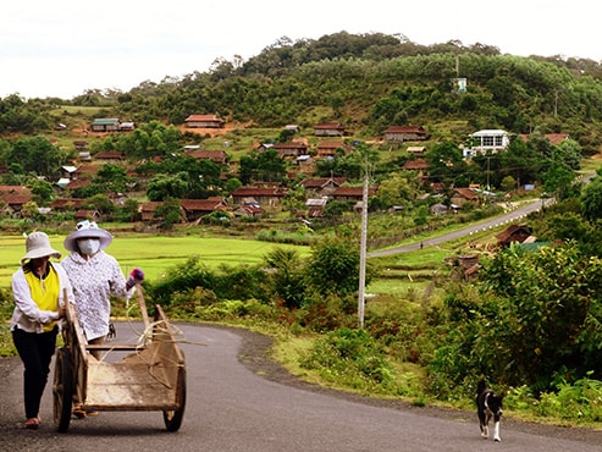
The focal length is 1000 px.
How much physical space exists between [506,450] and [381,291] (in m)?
39.1

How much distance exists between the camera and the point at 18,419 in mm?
9598

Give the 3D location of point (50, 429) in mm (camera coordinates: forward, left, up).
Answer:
(8989, 2243, -1822)

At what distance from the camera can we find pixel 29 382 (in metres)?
8.85

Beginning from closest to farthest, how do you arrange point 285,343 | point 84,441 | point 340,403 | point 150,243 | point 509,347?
1. point 84,441
2. point 340,403
3. point 509,347
4. point 285,343
5. point 150,243

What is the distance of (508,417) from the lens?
12.7 metres

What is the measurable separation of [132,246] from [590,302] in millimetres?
49148

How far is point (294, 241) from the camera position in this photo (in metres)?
66.7

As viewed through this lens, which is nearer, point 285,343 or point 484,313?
point 484,313

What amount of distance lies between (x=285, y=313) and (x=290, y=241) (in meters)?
29.3

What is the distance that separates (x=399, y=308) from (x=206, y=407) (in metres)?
24.5

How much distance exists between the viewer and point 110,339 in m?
10.9

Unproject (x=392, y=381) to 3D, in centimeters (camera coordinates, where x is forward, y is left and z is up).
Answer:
(1986, -182, -310)

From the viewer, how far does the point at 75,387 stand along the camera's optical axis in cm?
859

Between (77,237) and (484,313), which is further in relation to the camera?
(484,313)

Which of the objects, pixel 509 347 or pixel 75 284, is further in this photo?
pixel 509 347

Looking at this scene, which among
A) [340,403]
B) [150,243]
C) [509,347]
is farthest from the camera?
[150,243]

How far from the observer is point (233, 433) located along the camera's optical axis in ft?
30.1

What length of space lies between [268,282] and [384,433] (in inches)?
1268

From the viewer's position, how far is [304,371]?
1988 cm

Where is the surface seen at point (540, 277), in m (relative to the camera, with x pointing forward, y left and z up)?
(16.34, -3.92, -0.85)

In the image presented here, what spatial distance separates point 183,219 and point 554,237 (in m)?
34.2

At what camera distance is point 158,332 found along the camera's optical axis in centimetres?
876
